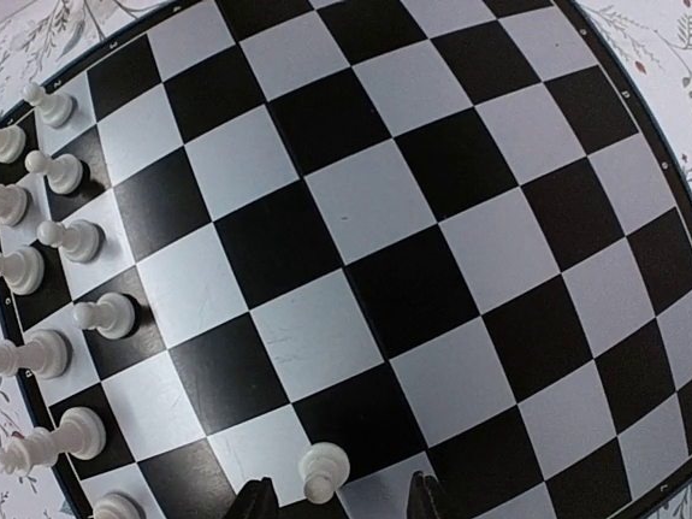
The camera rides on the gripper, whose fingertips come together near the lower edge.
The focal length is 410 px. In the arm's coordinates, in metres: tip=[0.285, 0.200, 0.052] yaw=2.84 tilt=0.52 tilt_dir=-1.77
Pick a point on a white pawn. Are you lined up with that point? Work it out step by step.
White pawn: pixel (325, 466)
Where the gripper would land: (343, 467)
Gap right in the picture ~ -0.005 m
Gap up in the picture ~ 0.000 m
Picture right, in the arm's axes = (cos(yaw), sin(yaw)) = (cos(2.84), sin(2.84)) = (-0.955, 0.297)
Picture up, in the arm's axes = (-sin(yaw), cos(yaw)) = (-0.297, -0.955)
Move = gap right * picture right + gap up * picture up = -0.005 * (-0.955, 0.297) + 0.000 * (-0.297, -0.955) = (0.005, -0.001) m
Goal = tip + move = (0.285, 0.200) + (0.005, -0.001) = (0.290, 0.199) m
Distance to move = sqrt(0.005**2 + (-0.001)**2) = 0.005 m
Lined up (within 0.02 m)? 0.005 < 0.02, so yes
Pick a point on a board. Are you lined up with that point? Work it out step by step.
Board: pixel (406, 237)
Where the gripper would land: (343, 467)
Gap right in the picture ~ 0.020 m
Gap up in the picture ~ 0.069 m
Picture right, in the arm's axes = (cos(yaw), sin(yaw)) = (cos(2.84), sin(2.84)) = (-0.955, 0.297)
Picture up, in the arm's axes = (-sin(yaw), cos(yaw)) = (-0.297, -0.955)
Move = gap right * picture right + gap up * picture up = 0.020 * (-0.955, 0.297) + 0.069 * (-0.297, -0.955) = (-0.040, -0.060) m
Goal = tip + move = (0.285, 0.200) + (-0.040, -0.060) = (0.245, 0.140) m
Distance to move = sqrt((-0.040)**2 + (-0.060)**2) = 0.072 m
Lined up (within 0.02 m)? 0.072 >= 0.02, so no
